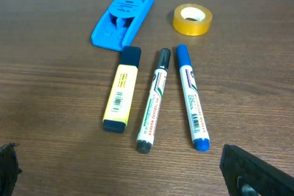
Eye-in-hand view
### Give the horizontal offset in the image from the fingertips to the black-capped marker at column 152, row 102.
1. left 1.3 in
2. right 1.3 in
2

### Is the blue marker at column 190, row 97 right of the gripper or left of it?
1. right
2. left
1

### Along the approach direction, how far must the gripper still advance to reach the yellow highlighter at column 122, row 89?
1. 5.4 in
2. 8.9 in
1

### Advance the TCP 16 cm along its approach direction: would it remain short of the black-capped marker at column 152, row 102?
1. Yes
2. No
2

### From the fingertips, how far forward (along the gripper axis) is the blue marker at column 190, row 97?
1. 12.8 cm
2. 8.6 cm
1

